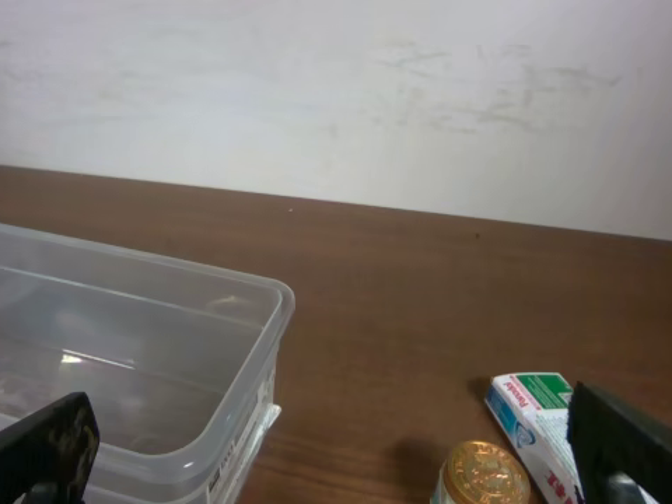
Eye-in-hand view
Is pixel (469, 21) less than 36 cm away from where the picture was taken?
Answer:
no
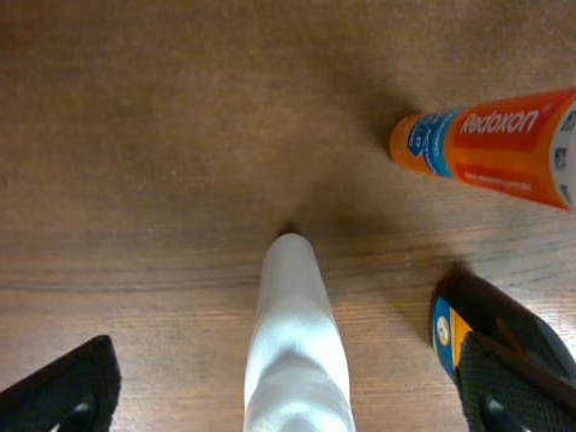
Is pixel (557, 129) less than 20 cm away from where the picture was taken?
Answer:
yes
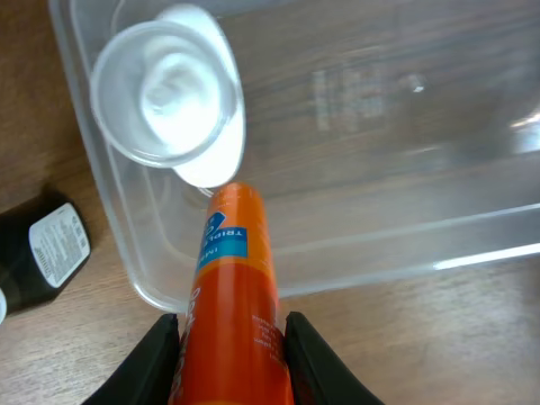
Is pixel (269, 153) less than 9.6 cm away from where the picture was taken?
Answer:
no
